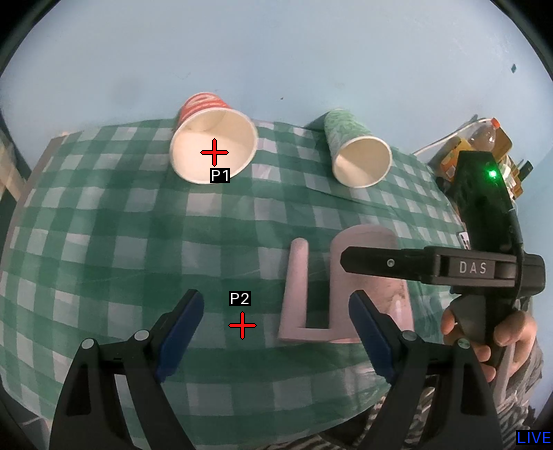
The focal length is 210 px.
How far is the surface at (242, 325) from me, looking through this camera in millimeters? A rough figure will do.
about 160 mm
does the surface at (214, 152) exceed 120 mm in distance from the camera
yes
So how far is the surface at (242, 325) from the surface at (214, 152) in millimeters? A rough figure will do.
about 180 mm
